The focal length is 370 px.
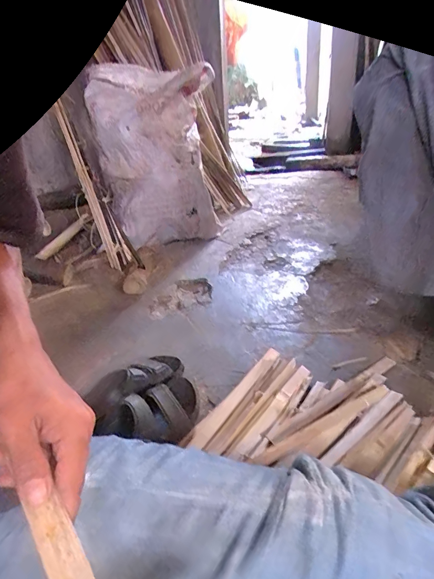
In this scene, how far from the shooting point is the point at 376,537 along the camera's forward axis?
30.6 cm

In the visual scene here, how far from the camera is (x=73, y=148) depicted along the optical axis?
50.24 inches

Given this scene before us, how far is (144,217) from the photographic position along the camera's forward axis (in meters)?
1.390

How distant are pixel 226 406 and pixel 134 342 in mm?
369

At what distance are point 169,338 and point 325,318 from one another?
1.365 ft

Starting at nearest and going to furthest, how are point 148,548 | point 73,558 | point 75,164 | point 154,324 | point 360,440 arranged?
point 73,558 < point 148,548 < point 360,440 < point 154,324 < point 75,164

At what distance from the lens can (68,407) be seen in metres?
0.273

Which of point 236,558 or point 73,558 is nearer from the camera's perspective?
point 73,558

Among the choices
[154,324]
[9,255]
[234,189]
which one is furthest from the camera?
[234,189]

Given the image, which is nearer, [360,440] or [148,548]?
[148,548]

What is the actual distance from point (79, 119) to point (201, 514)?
4.687ft

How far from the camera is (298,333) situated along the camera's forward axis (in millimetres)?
902

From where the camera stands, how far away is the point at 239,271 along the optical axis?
126.4cm

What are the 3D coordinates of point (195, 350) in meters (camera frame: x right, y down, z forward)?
(-0.052, 0.148, 0.884)

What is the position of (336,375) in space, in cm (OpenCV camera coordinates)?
(25.0, 18.1, 76.4)

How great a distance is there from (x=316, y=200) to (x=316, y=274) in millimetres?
1010

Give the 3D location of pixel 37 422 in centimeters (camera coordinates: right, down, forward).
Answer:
(-12.9, 9.5, 26.2)

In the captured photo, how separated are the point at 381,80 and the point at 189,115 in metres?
0.902

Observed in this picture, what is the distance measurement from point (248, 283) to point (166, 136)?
613mm

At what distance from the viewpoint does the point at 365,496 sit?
324mm

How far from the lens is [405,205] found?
65.0 cm

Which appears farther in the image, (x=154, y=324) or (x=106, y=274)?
(x=106, y=274)

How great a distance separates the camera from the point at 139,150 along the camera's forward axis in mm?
1302
